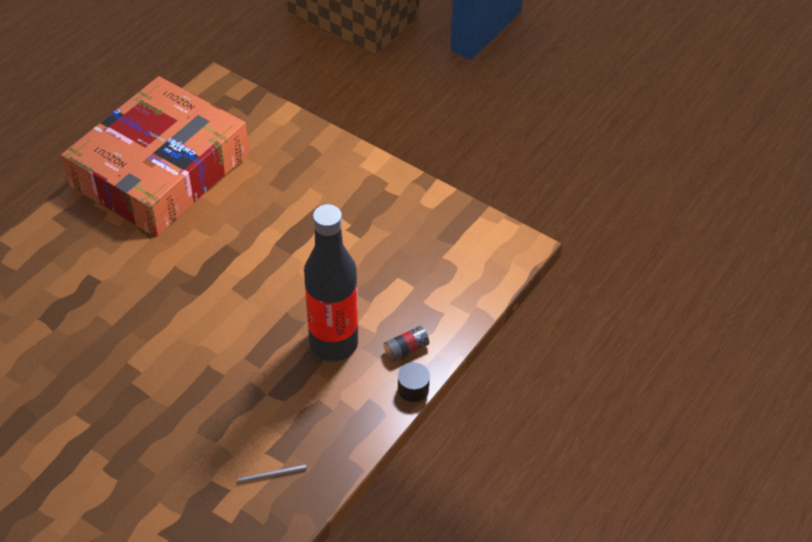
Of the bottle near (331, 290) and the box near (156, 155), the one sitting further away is the box.
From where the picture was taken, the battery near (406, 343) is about 149 centimeters away.
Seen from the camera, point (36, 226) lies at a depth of 163 centimeters.
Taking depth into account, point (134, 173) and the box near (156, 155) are 4 centimeters apart.
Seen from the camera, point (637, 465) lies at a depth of 243 centimeters.
